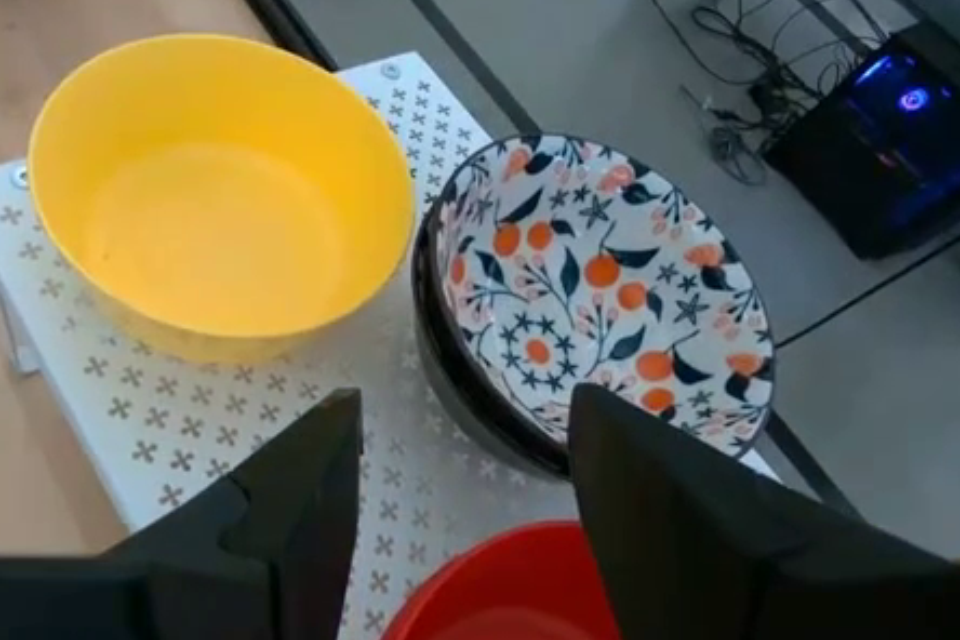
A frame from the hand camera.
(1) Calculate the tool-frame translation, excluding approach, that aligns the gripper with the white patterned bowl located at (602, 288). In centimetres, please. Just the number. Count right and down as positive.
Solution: 6.7, 3.3
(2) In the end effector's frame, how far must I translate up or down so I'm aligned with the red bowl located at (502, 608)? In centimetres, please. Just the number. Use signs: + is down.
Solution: 10.5
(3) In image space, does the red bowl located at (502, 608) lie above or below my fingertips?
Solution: below
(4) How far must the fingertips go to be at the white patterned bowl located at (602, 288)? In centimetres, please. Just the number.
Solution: 16.8
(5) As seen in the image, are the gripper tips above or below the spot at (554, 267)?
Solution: below
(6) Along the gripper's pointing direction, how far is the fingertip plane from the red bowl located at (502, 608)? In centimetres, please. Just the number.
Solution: 6.7
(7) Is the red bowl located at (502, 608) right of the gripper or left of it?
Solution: right
